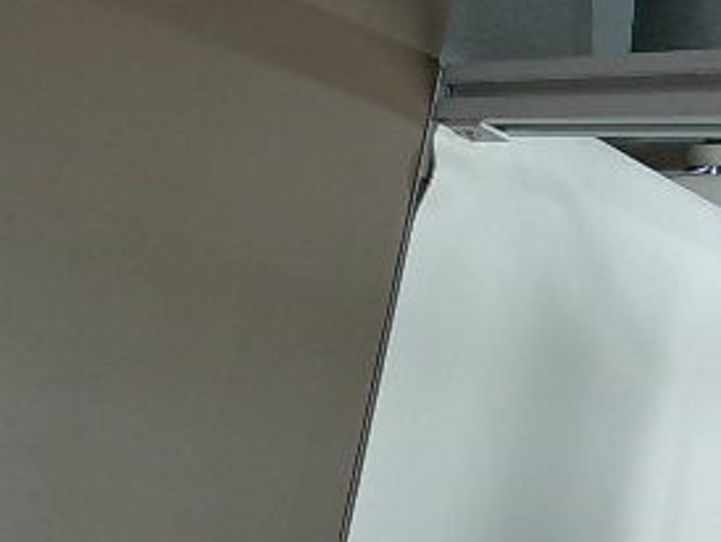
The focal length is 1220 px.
<question>I'd like the distance from the camera to the spot at <288, 1>. Use a full sentence.</question>
<answer>Along the camera's viewing axis, the spot at <288, 1> is 53.2 cm out.</answer>
<question>Out of the spot at <609, 317> and the spot at <38, 322>, which is closer in? Use a full sentence.</question>
<answer>Of the spot at <38, 322> and the spot at <609, 317>, the one nearer the lens is the spot at <38, 322>.</answer>
<question>Check which of the spot at <540, 527> and the spot at <514, 135> is farther from the camera. Use a full sentence.</question>
<answer>For the spot at <540, 527> versus the spot at <514, 135>, the deeper object is the spot at <540, 527>.</answer>
